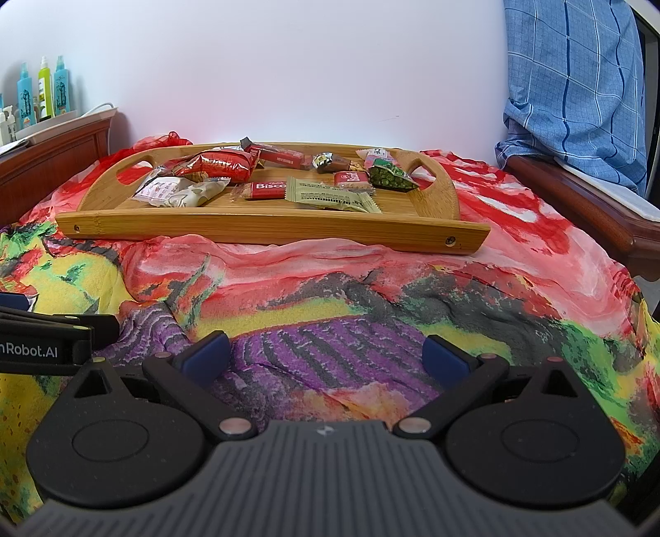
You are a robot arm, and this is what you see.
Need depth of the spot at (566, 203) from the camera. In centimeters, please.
37.4
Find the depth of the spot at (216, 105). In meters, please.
0.614
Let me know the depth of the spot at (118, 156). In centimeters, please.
56.2
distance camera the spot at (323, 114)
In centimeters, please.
62.2
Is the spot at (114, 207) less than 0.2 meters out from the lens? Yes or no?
no
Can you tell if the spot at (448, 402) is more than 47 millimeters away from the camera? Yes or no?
yes
